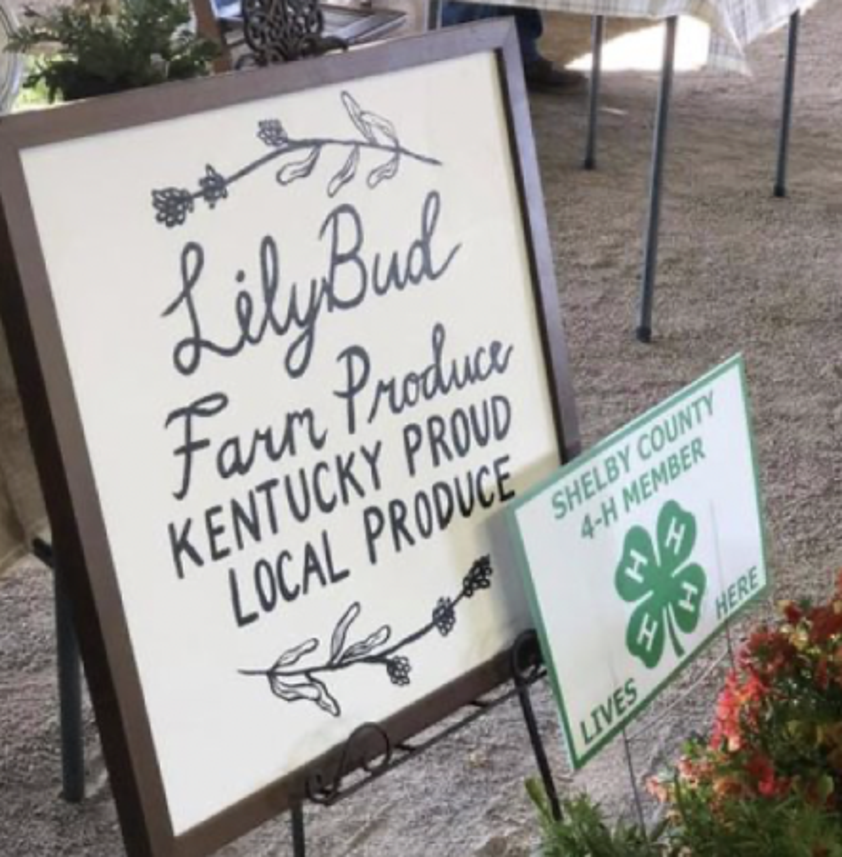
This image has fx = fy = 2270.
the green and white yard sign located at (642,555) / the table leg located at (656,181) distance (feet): 8
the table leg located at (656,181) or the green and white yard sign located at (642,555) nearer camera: green and white yard sign
